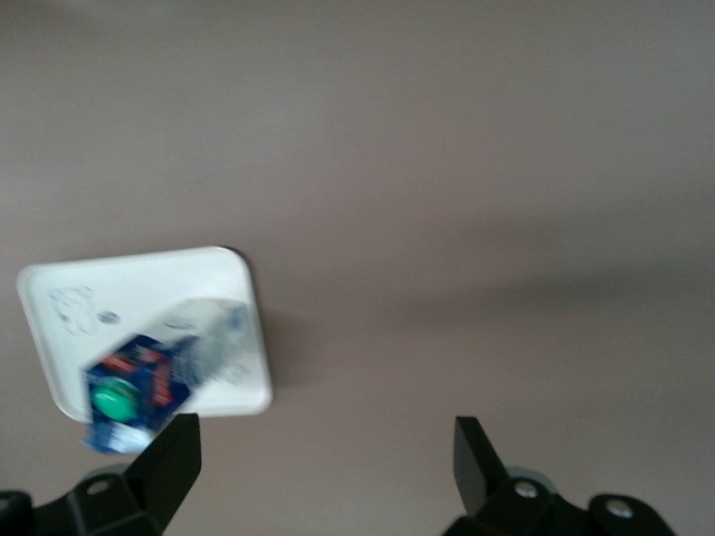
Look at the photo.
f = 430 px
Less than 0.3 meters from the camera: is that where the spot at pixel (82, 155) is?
Nope.

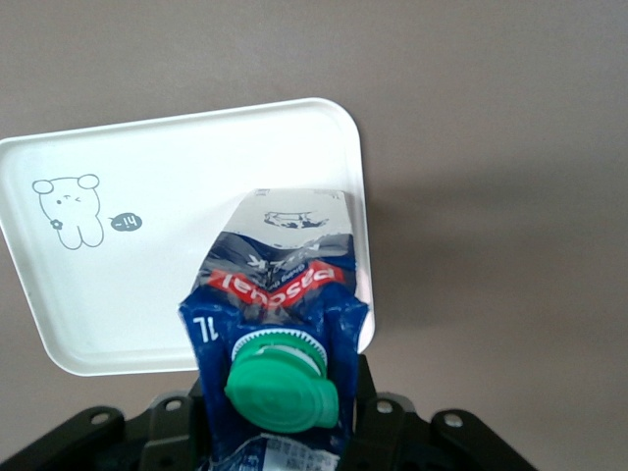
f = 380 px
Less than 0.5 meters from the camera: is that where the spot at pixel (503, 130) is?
Yep.

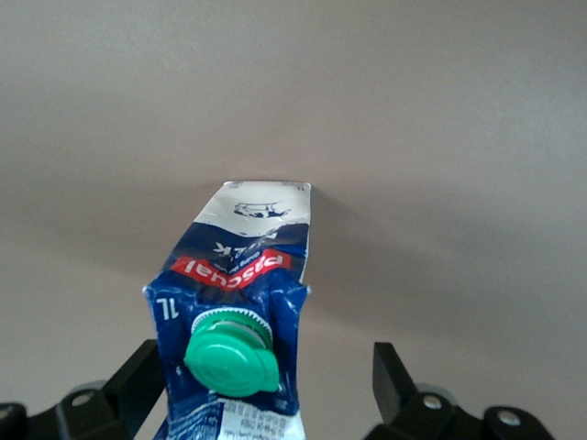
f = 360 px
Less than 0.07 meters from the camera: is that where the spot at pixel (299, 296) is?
Nope.

